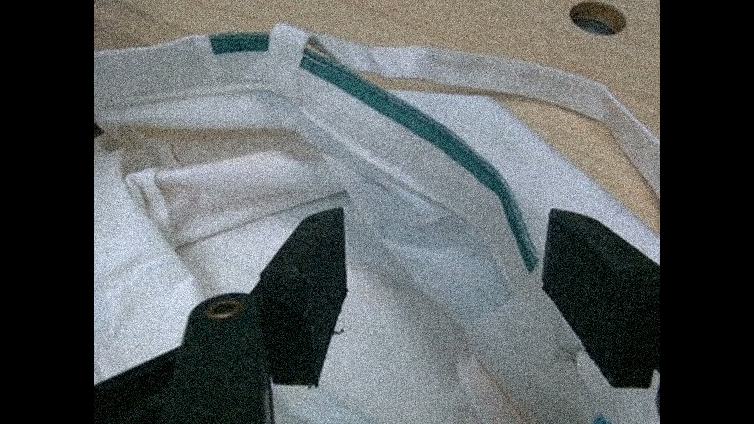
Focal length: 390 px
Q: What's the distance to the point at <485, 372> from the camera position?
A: 157 mm
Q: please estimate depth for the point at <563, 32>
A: 320 mm
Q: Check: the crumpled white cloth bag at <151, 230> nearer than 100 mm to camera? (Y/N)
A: N
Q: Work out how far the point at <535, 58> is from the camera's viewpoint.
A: 305 mm
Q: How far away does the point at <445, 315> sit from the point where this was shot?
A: 209 mm
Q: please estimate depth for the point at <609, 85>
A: 286 mm
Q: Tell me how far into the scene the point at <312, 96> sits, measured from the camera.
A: 194 mm
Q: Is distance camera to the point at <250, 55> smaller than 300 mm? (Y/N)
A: Y
